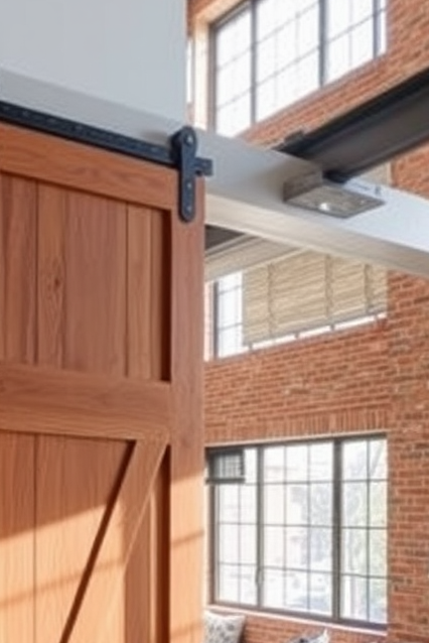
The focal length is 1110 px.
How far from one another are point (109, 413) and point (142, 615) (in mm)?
758

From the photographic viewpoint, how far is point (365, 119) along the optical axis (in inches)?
186

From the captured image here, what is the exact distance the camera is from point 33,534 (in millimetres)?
3773

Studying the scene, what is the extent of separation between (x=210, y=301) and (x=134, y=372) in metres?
6.84

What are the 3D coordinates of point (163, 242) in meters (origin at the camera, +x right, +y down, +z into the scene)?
(-0.19, -0.30, 4.25)

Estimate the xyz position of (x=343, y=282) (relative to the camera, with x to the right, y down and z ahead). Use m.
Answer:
(1.06, -0.31, 9.06)

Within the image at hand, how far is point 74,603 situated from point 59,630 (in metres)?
0.11

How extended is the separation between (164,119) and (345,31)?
5.61 metres

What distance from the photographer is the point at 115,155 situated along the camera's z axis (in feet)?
13.6

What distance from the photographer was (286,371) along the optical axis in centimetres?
958

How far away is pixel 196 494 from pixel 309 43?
6598 mm

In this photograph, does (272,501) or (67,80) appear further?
(272,501)

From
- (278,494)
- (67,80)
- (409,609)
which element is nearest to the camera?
(67,80)

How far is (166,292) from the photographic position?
13.8ft

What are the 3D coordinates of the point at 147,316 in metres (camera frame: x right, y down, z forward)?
(-0.25, -0.02, 4.18)

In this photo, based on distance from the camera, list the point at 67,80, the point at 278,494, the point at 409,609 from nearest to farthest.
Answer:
the point at 67,80
the point at 409,609
the point at 278,494

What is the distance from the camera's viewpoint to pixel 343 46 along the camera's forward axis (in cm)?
953

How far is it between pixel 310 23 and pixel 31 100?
254 inches

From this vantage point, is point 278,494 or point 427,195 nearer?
point 427,195

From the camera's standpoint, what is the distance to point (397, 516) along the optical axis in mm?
8051

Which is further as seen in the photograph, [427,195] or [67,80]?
[427,195]

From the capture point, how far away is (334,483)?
9.08 metres

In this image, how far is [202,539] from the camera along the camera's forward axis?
4.16 metres
